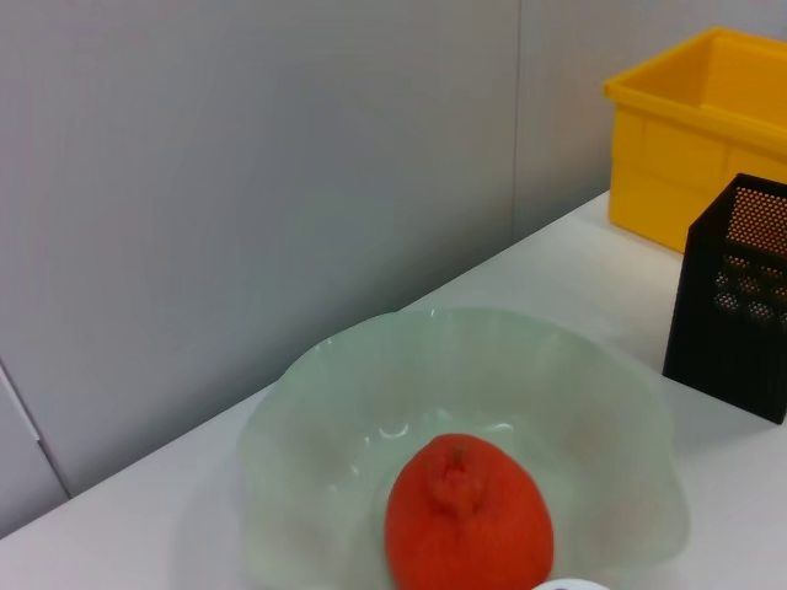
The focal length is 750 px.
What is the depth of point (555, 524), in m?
0.386
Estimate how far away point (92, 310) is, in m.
0.420
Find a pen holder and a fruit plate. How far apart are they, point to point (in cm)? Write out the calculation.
Pen holder: at (728, 334), depth ≈ 41.5 cm
Fruit plate: at (512, 380), depth ≈ 43.5 cm
Offset across the image ≈ 11.8 cm
Depth offset = 43.5 − 41.5 = 2.0 cm
Total distance = √(offset across the image² + depth offset²) = √(11.8² + 2.0²) = 12.0 cm
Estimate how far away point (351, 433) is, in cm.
42.5
